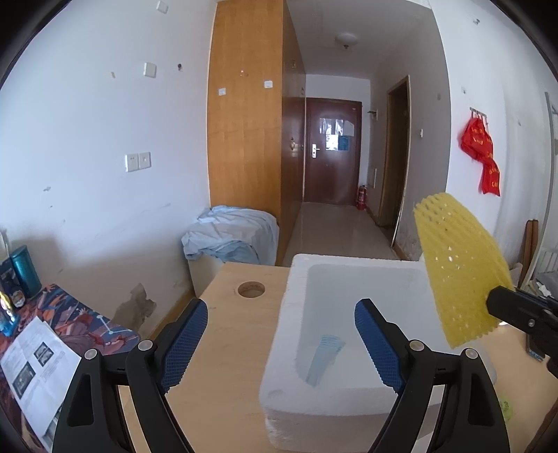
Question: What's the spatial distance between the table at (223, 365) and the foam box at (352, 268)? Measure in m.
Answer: Just about 0.228 meters.

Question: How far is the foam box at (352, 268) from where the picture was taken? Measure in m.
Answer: 0.226 meters or so.

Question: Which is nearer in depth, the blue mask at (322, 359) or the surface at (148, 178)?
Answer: The blue mask at (322, 359) is closest.

